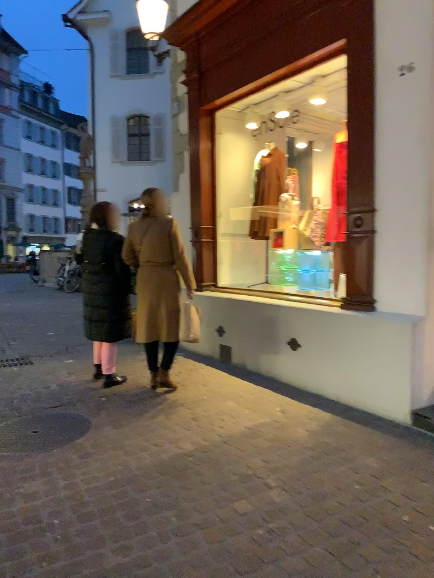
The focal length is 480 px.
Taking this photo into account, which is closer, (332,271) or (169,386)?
(169,386)

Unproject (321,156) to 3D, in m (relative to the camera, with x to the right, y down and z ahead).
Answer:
(0.99, -1.19, 4.52)

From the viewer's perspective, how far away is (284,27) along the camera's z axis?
4082 mm

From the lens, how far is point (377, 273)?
11.2 ft

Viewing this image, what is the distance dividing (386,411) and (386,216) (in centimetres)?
133

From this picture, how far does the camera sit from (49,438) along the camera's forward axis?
3117 mm

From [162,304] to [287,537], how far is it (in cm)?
224

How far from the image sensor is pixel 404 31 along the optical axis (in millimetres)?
3121

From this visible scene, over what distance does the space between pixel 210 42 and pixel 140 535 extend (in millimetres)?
4612

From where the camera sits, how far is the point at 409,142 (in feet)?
10.3

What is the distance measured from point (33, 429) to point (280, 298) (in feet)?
7.30

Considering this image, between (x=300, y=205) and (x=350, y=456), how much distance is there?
279 centimetres

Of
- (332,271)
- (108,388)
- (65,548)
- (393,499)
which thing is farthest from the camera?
(332,271)

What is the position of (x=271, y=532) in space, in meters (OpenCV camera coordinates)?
(0.23, 1.07, 2.04)

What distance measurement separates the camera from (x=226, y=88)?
16.0 ft

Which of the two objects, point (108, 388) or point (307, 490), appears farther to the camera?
point (108, 388)

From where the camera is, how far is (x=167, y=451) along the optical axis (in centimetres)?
284

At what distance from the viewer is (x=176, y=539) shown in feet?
6.64

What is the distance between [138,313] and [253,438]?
1.49 meters

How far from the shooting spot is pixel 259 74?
4.39m

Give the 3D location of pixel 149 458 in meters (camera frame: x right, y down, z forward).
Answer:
(-0.38, 1.01, 2.76)

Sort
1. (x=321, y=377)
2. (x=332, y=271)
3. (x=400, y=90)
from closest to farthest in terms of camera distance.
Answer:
(x=400, y=90), (x=321, y=377), (x=332, y=271)

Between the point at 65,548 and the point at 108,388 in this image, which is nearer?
the point at 65,548
